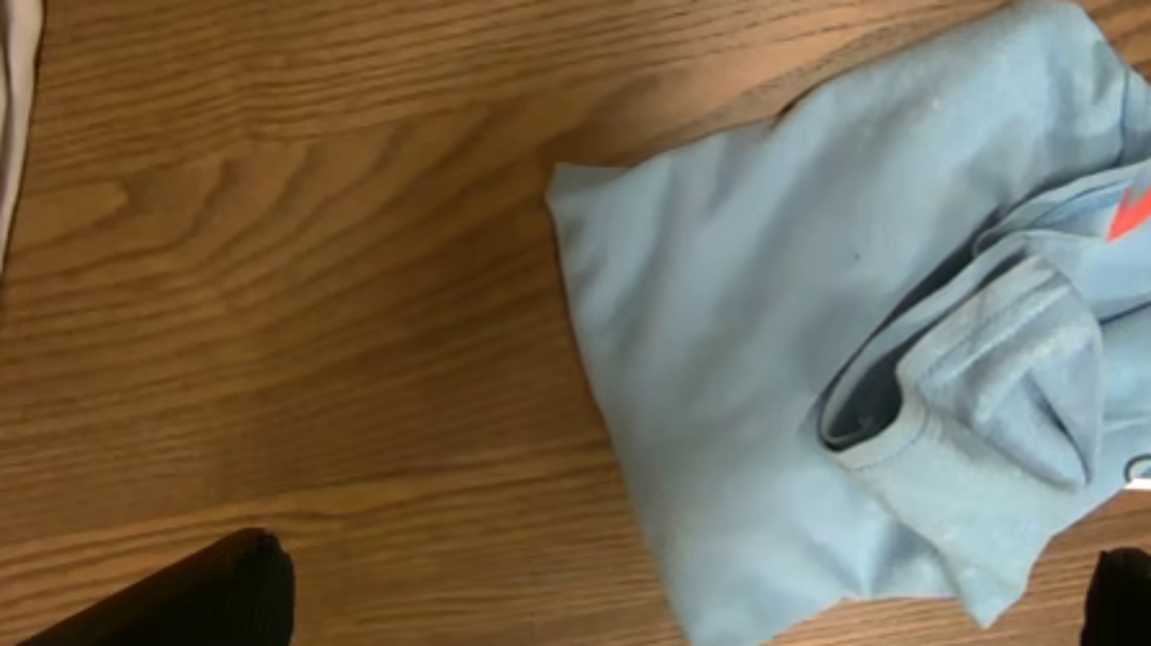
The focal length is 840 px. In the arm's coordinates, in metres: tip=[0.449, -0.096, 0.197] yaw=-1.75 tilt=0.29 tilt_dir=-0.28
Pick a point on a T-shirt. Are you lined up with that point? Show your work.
T-shirt: at (899, 333)
Where the gripper would land: (673, 281)
Error right in the picture ≈ 0.076 m
Error up in the picture ≈ -0.014 m
Picture right, in the arm's axes = (cos(yaw), sin(yaw)) = (cos(-1.75), sin(-1.75)) = (-0.178, -0.984)
Picture up, in the arm's axes = (-sin(yaw), cos(yaw)) = (0.984, -0.178)
Move = error right × picture right + error up × picture up = 0.076 × (-0.178, -0.984) + (-0.014) × (0.984, -0.178) = (-0.027, -0.072) m
New position = tip + move = (0.449, -0.096) + (-0.027, -0.072) = (0.422, -0.168) m
Length of the move = √((-0.027)² + (-0.072)²) = 0.077 m
Lined up (within 0.02 m)? 0.077 ≥ 0.02, so no
